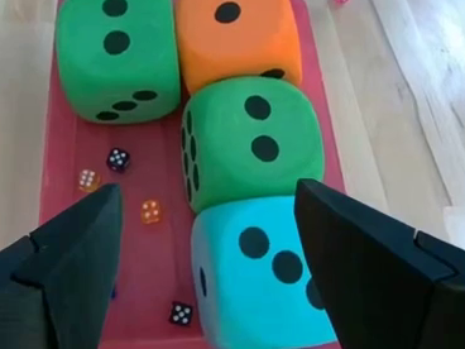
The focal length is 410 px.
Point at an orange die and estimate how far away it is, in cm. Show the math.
Position in the image: (238, 25)
Opposite edges: (178, 34), (297, 25)
Apparent size = √((297 − 178)² + (34 − 25)²) = 119 px
Actual size ≈ 7.8 cm
Depth = focal length × actual size / apparent size = 410 × 7.8 / 119 = 26.9 cm
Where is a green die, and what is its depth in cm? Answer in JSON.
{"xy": [114, 48], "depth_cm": 26.1}
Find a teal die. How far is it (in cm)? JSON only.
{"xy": [263, 269], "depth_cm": 21.7}
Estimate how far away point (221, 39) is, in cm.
26.7
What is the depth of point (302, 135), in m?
0.252
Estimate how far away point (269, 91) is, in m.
0.262
